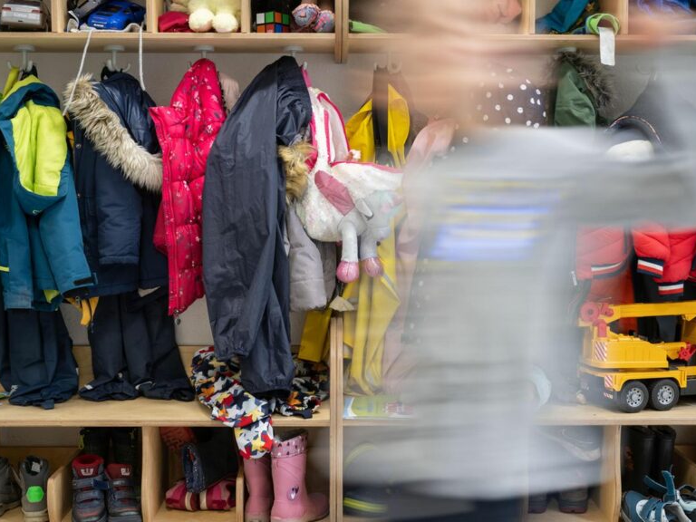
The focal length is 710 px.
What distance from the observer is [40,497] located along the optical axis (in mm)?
2056

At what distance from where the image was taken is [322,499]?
6.95ft

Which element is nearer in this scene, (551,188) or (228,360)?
(551,188)

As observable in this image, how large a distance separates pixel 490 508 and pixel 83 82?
5.37 feet

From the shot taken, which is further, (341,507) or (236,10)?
(236,10)

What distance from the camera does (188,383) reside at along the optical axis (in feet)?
7.32

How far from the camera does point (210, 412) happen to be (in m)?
2.04

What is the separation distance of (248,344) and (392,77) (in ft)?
3.41

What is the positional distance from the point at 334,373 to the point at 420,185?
1.23 meters

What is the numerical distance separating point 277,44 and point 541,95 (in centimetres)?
133

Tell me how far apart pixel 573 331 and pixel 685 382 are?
982 mm

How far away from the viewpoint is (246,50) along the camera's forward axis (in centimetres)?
220

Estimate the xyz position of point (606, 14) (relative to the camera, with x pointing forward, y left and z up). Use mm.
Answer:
(1989, -713, 678)

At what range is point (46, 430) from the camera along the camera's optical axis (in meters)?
2.38

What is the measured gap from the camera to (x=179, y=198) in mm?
2000

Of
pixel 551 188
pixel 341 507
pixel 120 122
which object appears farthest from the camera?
pixel 120 122

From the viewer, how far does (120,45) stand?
83.2 inches

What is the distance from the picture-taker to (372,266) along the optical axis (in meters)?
1.58

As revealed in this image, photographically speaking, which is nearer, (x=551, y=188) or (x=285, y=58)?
(x=551, y=188)

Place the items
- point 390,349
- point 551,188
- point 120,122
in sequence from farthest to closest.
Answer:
point 120,122 > point 390,349 > point 551,188

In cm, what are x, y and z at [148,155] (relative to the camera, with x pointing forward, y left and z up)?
(201, 57, 30)

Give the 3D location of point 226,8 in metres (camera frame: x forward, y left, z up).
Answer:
(2.05, 0.35, 0.73)

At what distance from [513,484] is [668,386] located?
1.47 m
